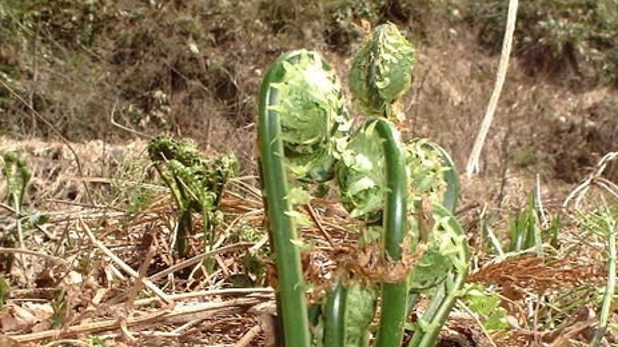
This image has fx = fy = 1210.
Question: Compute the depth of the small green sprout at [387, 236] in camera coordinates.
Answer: 44.3 cm.

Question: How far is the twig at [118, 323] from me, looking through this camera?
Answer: 55.8 cm.

